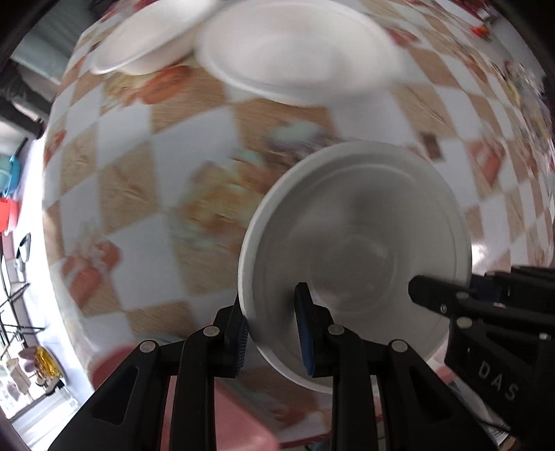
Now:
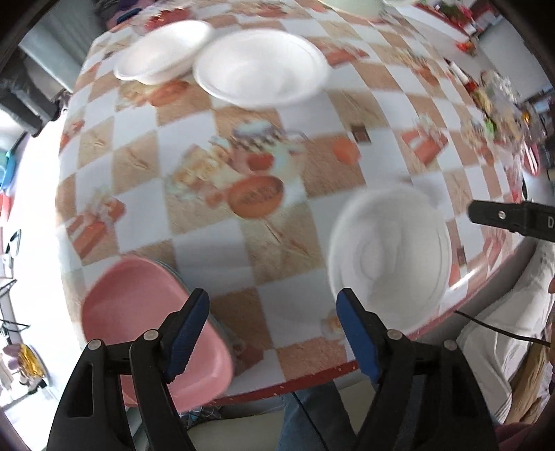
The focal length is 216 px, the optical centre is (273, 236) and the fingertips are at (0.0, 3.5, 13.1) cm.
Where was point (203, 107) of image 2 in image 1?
[215, 102]
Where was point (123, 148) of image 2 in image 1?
[110, 167]
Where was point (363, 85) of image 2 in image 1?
[424, 78]
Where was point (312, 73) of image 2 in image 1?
[373, 55]
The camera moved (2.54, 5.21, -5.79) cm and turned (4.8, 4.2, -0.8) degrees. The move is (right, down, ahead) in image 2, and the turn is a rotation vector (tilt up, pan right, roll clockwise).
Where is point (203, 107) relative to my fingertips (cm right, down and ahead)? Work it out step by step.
Same point in image 1: (215, 102)
Lens distortion: too large to triangulate
Depth by eye ~ 19.5 cm
Right of the camera ~ -7.7 cm
Down from the camera ~ -13.9 cm
From the fingertips = (right, down, depth) - fingertips = (-7.7, -13.9, 19.5) - (0.0, 3.5, 13.1) = (-7.7, -17.4, 6.4) cm
Between the fingers? no
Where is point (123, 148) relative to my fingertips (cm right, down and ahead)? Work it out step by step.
Same point in image 1: (110, 167)
Lens distortion: too large to triangulate
Depth by eye ~ 18.7 cm
Right of the camera ~ -17.2 cm
Down from the camera ~ -10.0 cm
From the fingertips = (right, down, depth) - fingertips = (-17.2, -10.0, 18.7) - (0.0, 3.5, 13.1) = (-17.2, -13.5, 5.6) cm
Between the fingers? no
